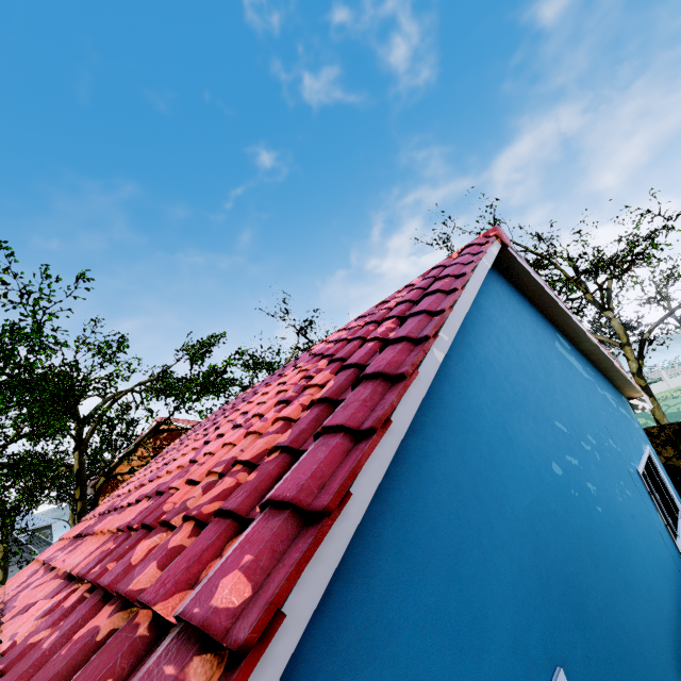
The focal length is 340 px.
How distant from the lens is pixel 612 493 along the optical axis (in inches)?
181

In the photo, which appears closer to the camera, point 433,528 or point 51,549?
point 433,528

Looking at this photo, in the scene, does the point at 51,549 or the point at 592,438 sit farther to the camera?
the point at 51,549

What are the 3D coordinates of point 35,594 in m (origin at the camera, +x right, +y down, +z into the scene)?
(-3.33, 2.77, 3.71)

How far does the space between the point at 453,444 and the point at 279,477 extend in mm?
1409

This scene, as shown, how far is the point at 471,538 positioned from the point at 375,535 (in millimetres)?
930

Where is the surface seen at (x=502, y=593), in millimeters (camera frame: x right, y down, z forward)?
(1105, 1721, 2318)

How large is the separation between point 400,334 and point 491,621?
6.34ft

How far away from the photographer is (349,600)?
1.59 metres

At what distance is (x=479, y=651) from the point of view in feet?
6.49

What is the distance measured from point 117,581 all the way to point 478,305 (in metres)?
4.21

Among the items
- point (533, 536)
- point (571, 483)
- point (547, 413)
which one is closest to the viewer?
point (533, 536)

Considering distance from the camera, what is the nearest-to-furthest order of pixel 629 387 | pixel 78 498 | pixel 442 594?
pixel 442 594
pixel 629 387
pixel 78 498

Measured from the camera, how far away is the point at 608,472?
190 inches

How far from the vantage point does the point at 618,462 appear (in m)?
5.38

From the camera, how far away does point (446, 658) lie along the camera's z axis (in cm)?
181

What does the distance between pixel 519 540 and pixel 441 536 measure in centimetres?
103

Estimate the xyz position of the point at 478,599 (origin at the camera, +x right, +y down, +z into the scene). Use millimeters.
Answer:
(868, 1632, 2145)

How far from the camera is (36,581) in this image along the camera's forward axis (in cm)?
445

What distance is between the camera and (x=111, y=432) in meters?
19.3

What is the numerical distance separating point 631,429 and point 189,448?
8.56 metres

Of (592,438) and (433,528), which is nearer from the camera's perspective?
(433,528)

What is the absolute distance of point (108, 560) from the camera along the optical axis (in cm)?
269
